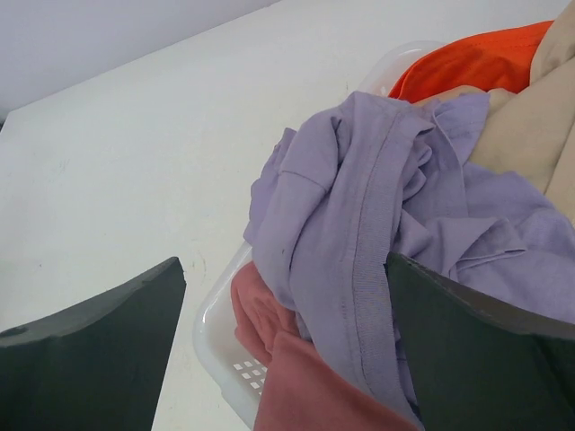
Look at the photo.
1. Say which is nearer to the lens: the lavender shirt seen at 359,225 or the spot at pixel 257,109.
The lavender shirt seen at 359,225.
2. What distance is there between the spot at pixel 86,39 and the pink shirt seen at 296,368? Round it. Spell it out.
Seventy-seven centimetres.
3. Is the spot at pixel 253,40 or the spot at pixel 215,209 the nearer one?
The spot at pixel 215,209.
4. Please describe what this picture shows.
The picture shows lavender, reddish-pink, orange and beige fabric items piled in a white basket on a white surface, with dark gripper fingers in the foreground.
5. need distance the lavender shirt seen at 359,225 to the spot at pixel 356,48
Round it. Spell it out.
Forty-six centimetres.
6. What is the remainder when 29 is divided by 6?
The remainder is 5.
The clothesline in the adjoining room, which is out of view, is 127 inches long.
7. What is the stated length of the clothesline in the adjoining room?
127 inches
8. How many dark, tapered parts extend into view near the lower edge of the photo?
There are two dark, tapered parts.
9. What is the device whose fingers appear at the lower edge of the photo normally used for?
It is normally used for grasping and holding objects.
